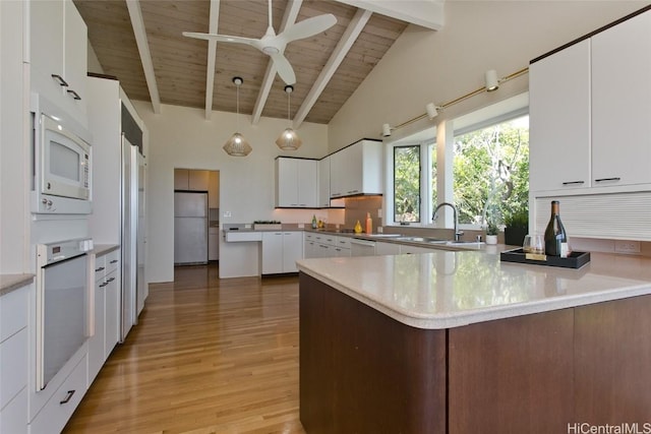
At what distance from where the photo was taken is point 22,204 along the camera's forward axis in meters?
1.30

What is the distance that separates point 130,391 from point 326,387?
1.47 metres

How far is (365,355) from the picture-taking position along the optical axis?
3.39 feet

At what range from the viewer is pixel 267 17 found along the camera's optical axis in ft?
12.6

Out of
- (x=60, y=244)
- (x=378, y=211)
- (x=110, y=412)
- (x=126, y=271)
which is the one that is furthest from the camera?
(x=378, y=211)

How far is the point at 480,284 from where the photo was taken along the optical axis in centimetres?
106

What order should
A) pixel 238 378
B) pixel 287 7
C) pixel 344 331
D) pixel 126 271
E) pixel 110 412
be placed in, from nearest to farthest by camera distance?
1. pixel 344 331
2. pixel 110 412
3. pixel 238 378
4. pixel 126 271
5. pixel 287 7

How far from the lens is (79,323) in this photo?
1771 mm

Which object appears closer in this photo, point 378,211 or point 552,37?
point 552,37

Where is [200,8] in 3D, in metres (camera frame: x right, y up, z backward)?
(-1.42, 2.37, -3.62)

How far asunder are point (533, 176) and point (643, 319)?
1316mm

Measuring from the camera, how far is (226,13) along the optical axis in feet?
12.2

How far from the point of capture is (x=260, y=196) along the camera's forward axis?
6.07 m

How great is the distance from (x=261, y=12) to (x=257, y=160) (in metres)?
2.68

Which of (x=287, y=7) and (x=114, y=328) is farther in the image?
(x=287, y=7)

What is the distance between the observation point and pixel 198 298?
14.2 feet

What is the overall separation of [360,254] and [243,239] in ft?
7.77

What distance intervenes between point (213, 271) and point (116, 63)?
389cm

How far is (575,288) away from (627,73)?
1480 millimetres

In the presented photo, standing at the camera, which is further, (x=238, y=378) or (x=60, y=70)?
(x=238, y=378)

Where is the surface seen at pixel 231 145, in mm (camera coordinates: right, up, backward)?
(-1296, 981, -4387)

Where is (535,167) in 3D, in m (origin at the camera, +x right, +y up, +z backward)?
(1.44, 0.34, -2.19)

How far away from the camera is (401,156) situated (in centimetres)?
457
